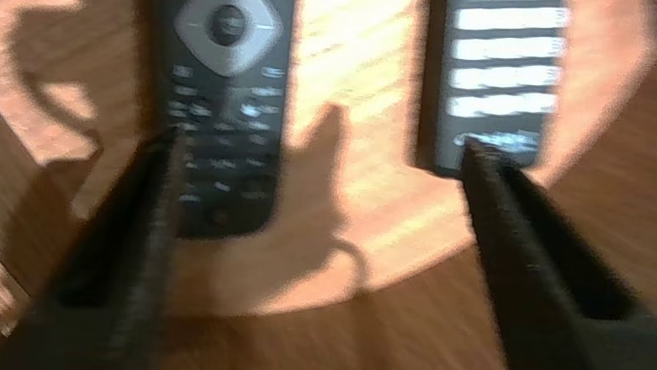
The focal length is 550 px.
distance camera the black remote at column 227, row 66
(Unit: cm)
about 17.8 centimetres
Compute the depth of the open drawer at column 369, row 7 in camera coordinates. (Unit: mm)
about 205 millimetres
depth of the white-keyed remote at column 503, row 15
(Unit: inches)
about 7.7 inches
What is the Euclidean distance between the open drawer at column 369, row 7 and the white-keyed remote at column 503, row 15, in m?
about 0.047 metres
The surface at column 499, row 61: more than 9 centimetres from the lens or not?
yes
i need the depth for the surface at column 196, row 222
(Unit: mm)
about 198 millimetres
